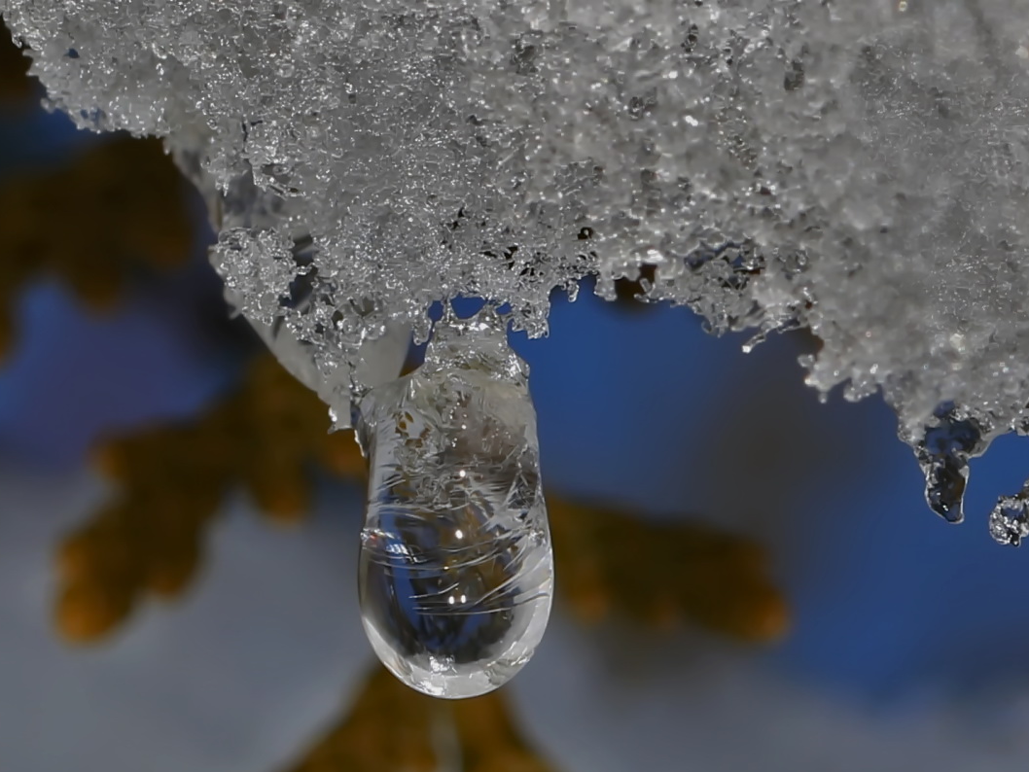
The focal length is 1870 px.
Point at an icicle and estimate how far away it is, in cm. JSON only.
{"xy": [455, 517], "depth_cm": 6.1}
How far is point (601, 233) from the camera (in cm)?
5.7
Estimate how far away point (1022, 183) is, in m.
0.056
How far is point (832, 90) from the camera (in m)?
0.054
